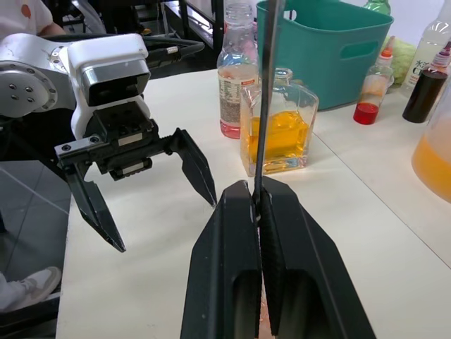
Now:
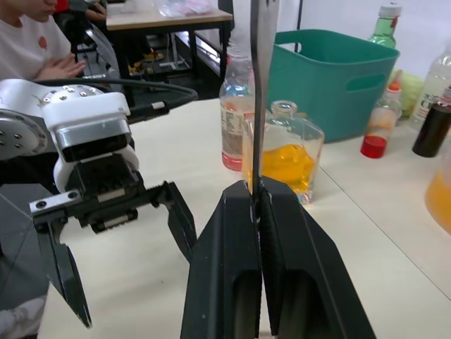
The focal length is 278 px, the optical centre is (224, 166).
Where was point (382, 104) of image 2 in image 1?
[374, 71]
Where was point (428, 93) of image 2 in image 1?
[419, 60]
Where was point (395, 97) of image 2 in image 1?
[387, 63]
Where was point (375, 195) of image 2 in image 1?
[366, 158]
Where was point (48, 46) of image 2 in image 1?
[32, 15]
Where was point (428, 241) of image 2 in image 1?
[412, 199]
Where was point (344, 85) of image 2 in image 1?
[338, 53]
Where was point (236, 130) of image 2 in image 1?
[234, 98]
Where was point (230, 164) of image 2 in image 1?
[228, 132]
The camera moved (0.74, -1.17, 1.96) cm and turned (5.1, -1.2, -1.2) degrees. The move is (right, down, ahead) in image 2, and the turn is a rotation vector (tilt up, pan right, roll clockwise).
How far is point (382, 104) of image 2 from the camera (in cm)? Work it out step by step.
Same point in image 1: (374, 71)
Lens distortion: small
Without the rotation = (374, 71) rotated by (-5.1, 1.2, 1.2) degrees = (379, 100)
Parallax in y = 100 − 104 = -4 px, too small to triangulate
Depth by eye ≈ 44.0 cm
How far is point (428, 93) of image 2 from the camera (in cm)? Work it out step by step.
Same point in image 1: (419, 60)
Lens distortion: small
Without the rotation = (419, 60) rotated by (-5.1, 1.2, 1.2) degrees = (424, 90)
Parallax in x = 424 − 428 = -4 px, too small to triangulate
Depth by eye ≈ 50.0 cm
